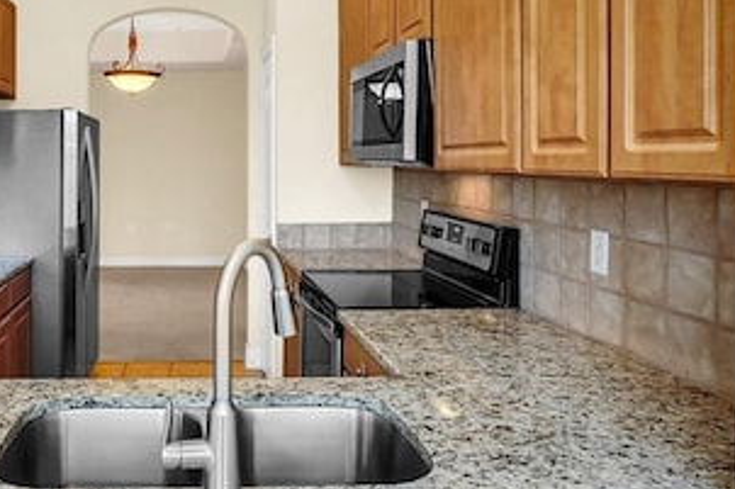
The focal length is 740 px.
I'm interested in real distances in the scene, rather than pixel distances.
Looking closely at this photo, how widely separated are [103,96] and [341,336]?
763 cm

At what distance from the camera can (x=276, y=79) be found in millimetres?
3779

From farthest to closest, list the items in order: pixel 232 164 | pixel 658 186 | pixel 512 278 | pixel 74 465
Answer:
pixel 232 164 > pixel 512 278 > pixel 658 186 > pixel 74 465

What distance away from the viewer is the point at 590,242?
2.10 m

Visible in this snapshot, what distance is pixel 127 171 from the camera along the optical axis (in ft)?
29.5

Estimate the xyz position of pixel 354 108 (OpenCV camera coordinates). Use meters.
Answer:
(-0.07, -0.57, 3.09)

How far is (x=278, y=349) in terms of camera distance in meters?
3.94

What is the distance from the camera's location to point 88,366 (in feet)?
13.4

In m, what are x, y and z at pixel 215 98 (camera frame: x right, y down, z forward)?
(-1.94, -1.86, 9.16)

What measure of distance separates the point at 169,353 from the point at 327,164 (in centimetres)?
195

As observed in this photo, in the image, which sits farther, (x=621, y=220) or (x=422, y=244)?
(x=422, y=244)

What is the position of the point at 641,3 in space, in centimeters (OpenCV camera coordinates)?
(44, -40, 131)

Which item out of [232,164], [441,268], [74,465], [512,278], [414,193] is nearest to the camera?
[74,465]

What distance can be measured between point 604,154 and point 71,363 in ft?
10.0

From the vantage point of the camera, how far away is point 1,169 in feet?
10.9

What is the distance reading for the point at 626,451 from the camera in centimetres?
125

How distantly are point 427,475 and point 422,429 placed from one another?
0.18 metres

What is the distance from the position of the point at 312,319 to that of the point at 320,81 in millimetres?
1522

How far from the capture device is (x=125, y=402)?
132cm

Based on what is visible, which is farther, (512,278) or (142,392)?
(512,278)

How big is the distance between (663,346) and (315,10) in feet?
8.53

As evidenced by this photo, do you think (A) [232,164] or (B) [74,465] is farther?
(A) [232,164]

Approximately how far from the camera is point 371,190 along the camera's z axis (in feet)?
12.9
